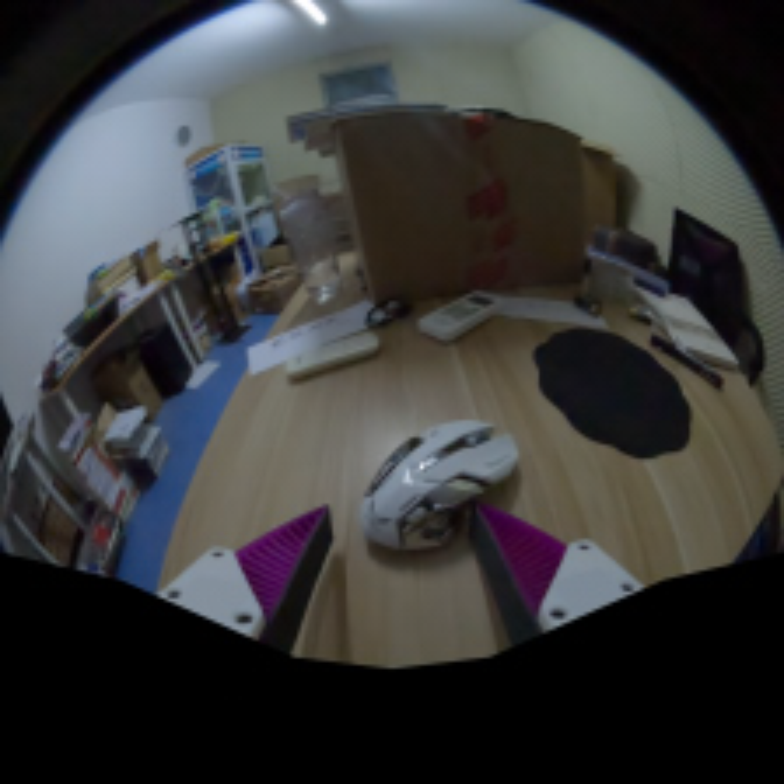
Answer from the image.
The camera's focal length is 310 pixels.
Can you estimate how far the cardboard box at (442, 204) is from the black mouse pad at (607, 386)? 32.5 cm.
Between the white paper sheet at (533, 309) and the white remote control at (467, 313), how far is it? 11.6 cm.
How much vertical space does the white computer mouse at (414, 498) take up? 4.7 cm.
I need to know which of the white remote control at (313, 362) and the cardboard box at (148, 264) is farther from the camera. The cardboard box.
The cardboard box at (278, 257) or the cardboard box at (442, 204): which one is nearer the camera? The cardboard box at (442, 204).
